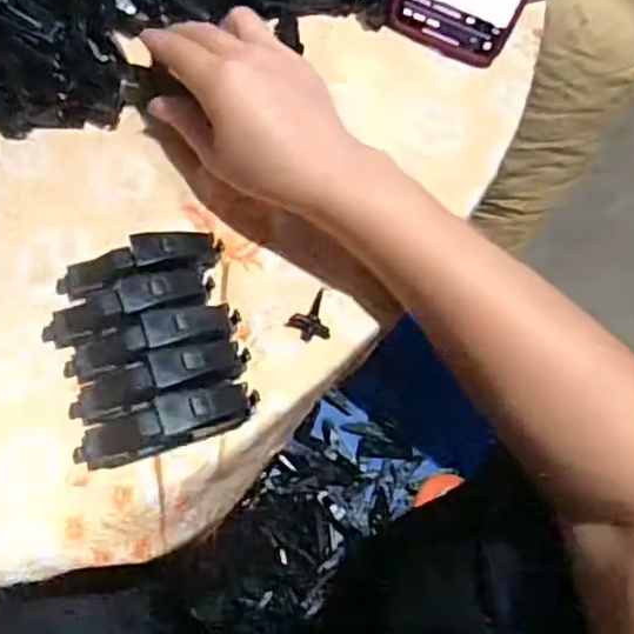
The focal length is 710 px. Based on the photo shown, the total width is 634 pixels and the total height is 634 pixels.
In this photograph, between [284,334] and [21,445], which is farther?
[284,334]

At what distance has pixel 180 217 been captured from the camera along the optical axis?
0.371 metres

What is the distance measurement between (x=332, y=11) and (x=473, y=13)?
89 mm

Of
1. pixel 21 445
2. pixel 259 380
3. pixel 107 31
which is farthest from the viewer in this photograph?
pixel 107 31

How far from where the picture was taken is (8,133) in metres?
0.374

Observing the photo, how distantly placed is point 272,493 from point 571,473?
744mm

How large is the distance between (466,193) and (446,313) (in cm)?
9.4

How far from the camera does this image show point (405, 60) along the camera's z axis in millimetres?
449

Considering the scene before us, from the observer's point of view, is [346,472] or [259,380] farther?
[346,472]

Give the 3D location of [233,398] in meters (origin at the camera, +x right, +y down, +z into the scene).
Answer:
(-0.039, 0.037, 0.328)

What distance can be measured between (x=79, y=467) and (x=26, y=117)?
199 millimetres

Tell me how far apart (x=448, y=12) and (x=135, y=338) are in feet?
0.963

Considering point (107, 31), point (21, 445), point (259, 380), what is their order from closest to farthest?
point (21, 445) < point (259, 380) < point (107, 31)

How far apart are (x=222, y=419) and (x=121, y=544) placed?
68 millimetres

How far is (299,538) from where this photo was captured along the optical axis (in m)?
1.010

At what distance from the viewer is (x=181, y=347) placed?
1.058ft

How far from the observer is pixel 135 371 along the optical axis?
1.038ft

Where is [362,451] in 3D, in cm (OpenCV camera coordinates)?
(6.5, 20.0, 112.0)

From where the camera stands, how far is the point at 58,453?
31.2cm

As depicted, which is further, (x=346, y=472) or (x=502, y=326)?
(x=346, y=472)

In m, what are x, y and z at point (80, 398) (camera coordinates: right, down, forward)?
(-0.109, 0.037, 0.320)

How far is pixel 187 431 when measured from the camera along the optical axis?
0.310 meters

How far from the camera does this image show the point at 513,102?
0.452 m
